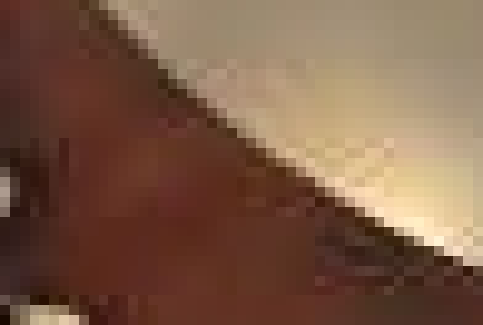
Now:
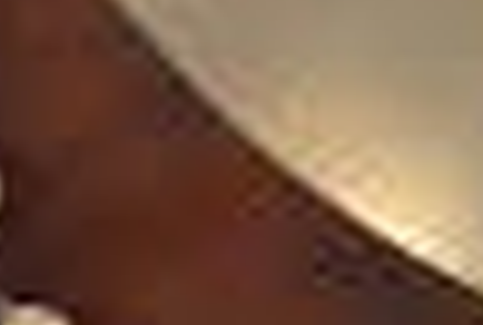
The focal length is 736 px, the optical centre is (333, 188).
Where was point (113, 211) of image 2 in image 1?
[121, 211]
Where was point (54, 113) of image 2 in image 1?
[59, 116]
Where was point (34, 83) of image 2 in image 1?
[39, 88]
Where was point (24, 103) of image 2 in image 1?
[31, 107]
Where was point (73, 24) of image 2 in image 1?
[78, 27]
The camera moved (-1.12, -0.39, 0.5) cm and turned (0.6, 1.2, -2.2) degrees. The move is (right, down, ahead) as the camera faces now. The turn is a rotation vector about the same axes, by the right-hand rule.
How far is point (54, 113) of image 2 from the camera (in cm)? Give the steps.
Match in image 1: (59, 116)
Lens distortion: too large to triangulate
Depth ~ 131.2 cm
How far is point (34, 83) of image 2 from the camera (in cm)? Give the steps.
Match in image 1: (39, 88)
Lens distortion: too large to triangulate
Depth ~ 131.0 cm
